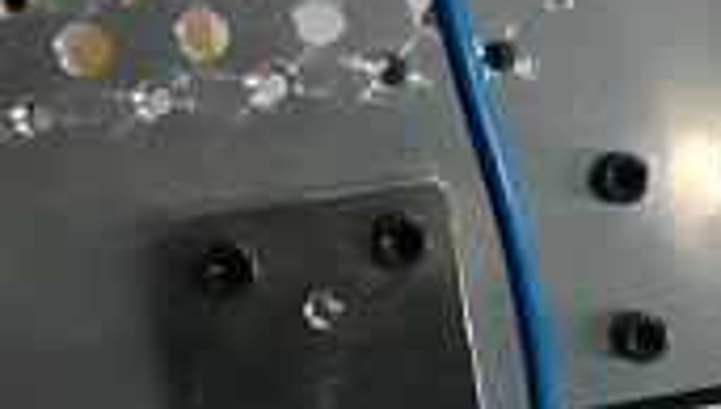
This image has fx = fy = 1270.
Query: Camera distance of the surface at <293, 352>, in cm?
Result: Approximately 23.0 centimeters
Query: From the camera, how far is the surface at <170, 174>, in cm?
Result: Approximately 23.3 centimeters
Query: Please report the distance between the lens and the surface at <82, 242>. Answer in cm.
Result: Approximately 23.3 centimeters
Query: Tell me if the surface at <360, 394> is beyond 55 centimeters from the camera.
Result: No
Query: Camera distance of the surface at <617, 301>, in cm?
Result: Approximately 23.6 centimeters
